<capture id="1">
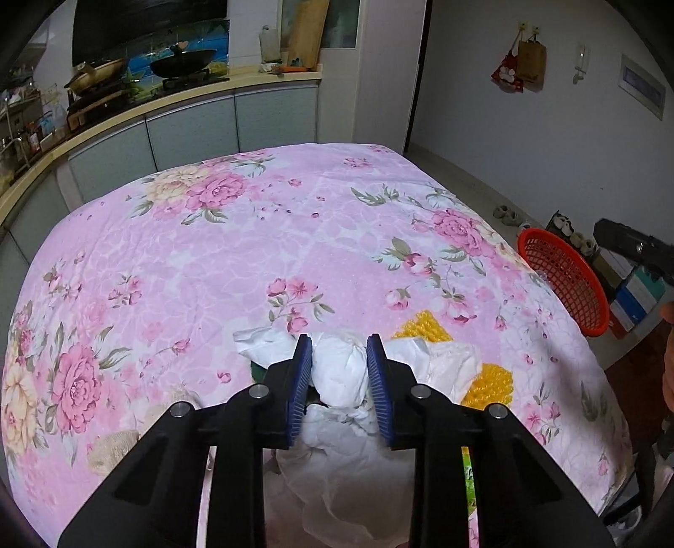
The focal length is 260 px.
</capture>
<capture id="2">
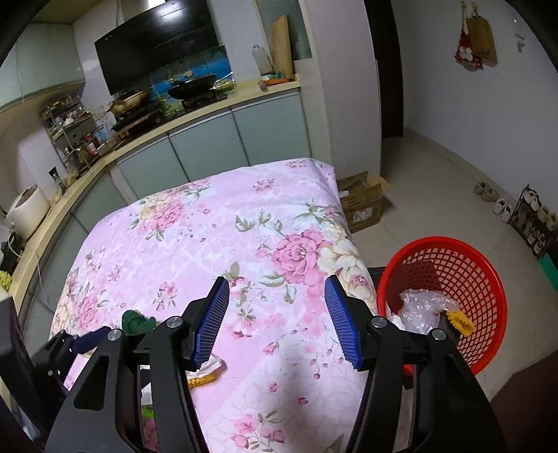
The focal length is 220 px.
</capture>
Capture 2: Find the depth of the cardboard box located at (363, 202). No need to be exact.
The camera is separated from the cardboard box located at (363, 202) by 103 centimetres.
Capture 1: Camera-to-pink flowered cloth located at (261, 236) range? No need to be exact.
From where the picture was taken, the pink flowered cloth located at (261, 236) is about 24 centimetres away.
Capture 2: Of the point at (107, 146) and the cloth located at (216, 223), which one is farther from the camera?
Of the two, the cloth located at (216, 223) and the point at (107, 146), the farther is the point at (107, 146).
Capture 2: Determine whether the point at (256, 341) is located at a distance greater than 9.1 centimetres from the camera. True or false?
True.
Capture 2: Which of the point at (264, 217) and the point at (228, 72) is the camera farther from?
Measured from the camera, the farther of the point at (264, 217) and the point at (228, 72) is the point at (228, 72).
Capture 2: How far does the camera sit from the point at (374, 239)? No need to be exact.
The point at (374, 239) appears at a camera distance of 109 centimetres.
